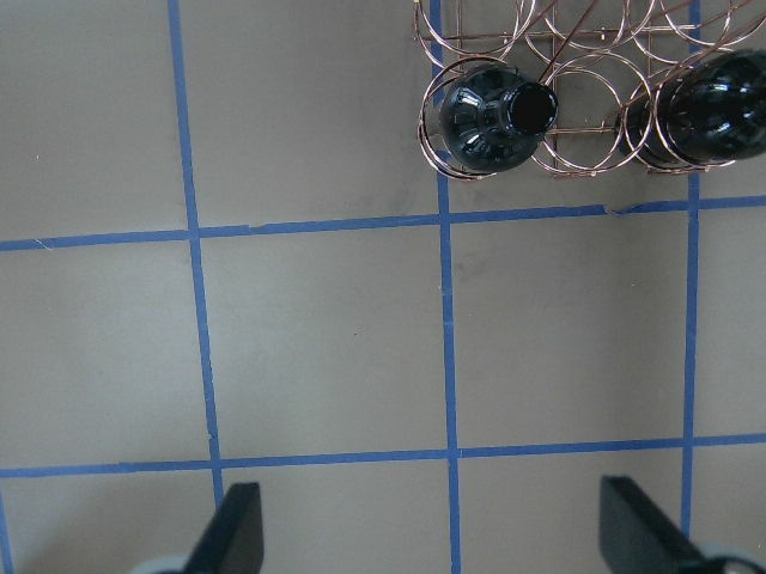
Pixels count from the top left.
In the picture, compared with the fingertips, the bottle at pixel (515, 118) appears higher.
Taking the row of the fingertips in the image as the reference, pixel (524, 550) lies below it.
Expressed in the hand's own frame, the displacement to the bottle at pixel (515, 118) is 0.052 metres to the right, 0.128 metres up and 0.133 metres forward.
